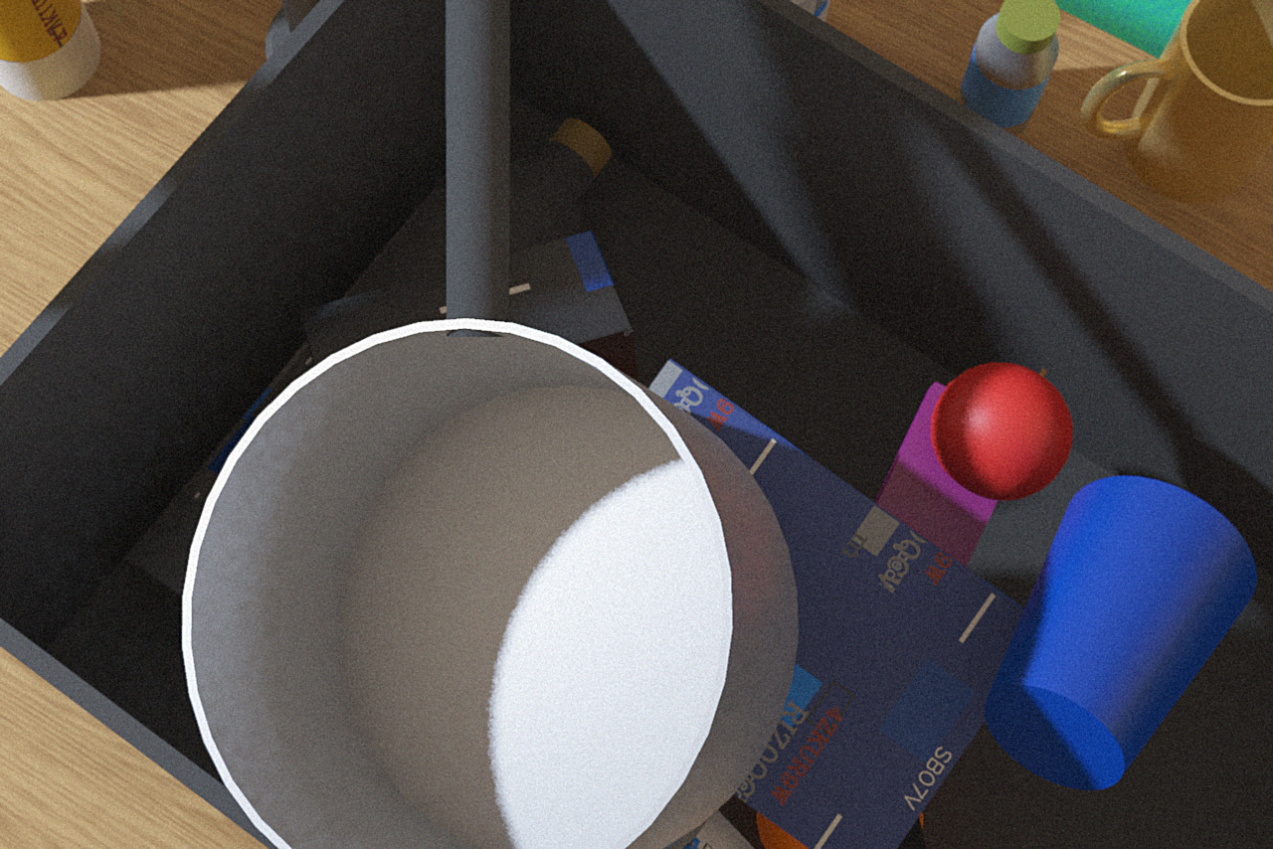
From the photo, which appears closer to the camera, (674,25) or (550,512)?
(550,512)

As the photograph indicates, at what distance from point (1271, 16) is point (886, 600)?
16.08 inches

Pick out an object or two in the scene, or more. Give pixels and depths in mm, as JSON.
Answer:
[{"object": "cup", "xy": [1116, 628], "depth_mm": 659}, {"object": "mug", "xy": [1191, 114], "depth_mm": 914}]

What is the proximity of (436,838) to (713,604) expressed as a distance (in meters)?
0.140

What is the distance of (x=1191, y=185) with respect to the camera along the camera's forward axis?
38.03 inches

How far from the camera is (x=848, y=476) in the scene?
0.924 meters

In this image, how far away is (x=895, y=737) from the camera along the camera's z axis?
722 millimetres

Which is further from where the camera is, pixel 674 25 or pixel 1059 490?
pixel 1059 490

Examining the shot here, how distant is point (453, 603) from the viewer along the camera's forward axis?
731 millimetres

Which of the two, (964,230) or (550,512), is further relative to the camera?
(964,230)

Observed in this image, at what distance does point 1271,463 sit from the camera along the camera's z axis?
82.0cm

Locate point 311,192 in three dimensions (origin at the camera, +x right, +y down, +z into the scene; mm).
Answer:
(-151, -108, 846)

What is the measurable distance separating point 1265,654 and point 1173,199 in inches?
9.92

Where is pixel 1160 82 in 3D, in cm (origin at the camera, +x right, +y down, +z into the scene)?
(26.8, -17.5, 93.0)

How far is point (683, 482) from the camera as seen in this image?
0.709 meters

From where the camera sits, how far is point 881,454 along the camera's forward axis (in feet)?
3.047

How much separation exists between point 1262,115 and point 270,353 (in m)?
0.507

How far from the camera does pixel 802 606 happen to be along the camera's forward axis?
728 millimetres
